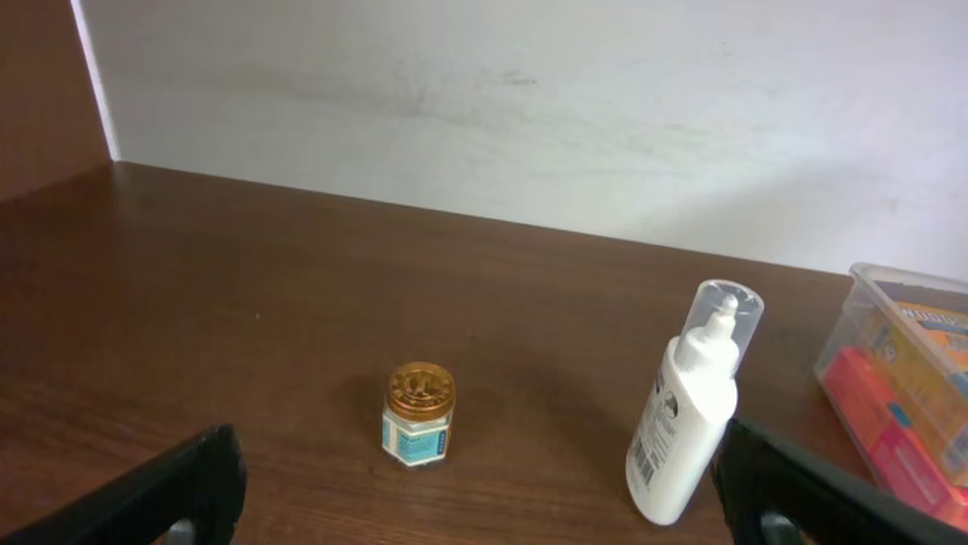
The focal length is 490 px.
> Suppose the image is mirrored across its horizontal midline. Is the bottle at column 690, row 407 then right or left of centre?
right
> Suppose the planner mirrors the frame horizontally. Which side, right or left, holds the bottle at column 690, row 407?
left
